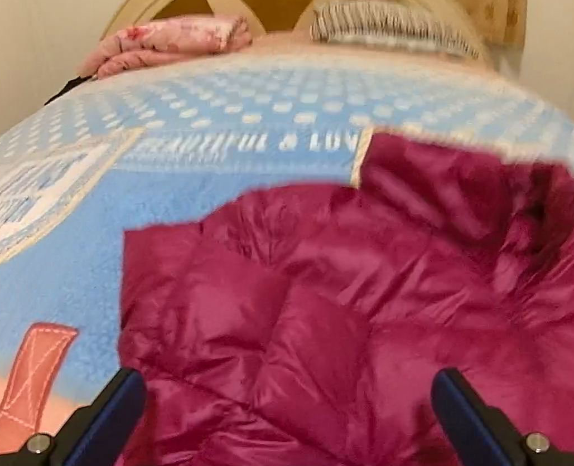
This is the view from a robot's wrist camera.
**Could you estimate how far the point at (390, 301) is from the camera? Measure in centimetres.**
18.0 cm

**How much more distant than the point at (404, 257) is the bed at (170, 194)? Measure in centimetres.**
11.7 cm

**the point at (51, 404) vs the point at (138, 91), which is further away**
the point at (138, 91)

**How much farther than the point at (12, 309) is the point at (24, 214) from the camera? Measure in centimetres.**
10.8 cm

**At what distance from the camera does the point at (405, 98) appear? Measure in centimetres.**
55.9 cm

